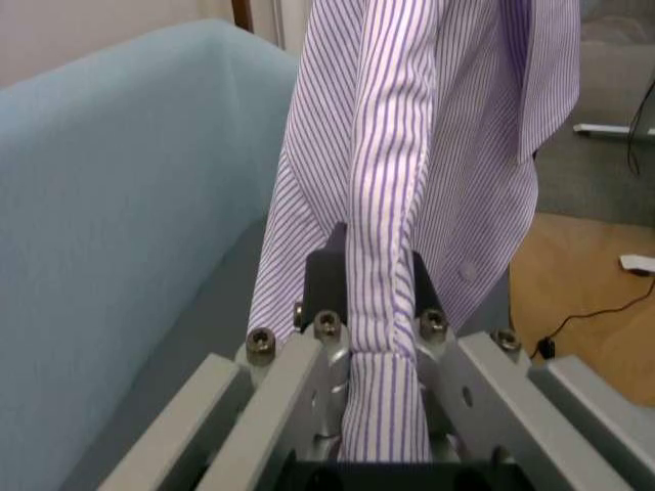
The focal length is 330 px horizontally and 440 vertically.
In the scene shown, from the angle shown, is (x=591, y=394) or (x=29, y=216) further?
(x=29, y=216)

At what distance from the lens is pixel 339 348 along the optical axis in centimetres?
9.9

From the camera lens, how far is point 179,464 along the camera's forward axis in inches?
2.51

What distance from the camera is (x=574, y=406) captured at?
0.233 feet

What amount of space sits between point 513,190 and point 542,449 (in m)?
0.145

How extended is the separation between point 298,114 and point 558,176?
1942 mm

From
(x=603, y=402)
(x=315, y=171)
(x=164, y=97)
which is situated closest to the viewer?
(x=603, y=402)

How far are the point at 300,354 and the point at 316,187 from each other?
0.083 metres

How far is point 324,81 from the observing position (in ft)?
0.495

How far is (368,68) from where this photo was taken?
0.361ft

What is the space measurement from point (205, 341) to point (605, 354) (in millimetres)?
1170

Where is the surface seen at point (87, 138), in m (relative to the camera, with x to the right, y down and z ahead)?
(-0.345, -0.118, 0.480)

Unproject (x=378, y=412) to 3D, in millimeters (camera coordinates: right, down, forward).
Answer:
(15, 36, 95)

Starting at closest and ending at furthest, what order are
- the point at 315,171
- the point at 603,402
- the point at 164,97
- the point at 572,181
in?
the point at 603,402 → the point at 315,171 → the point at 164,97 → the point at 572,181

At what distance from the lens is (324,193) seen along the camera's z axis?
155 mm

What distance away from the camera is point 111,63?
1.737 feet

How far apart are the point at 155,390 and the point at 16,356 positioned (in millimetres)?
196

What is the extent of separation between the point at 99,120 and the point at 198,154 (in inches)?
7.76

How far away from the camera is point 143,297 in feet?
1.929

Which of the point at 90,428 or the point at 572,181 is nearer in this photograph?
the point at 90,428

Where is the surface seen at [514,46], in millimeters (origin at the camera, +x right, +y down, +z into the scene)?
(97, -77, 169)

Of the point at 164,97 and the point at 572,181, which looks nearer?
the point at 164,97

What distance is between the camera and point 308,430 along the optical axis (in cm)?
8.2
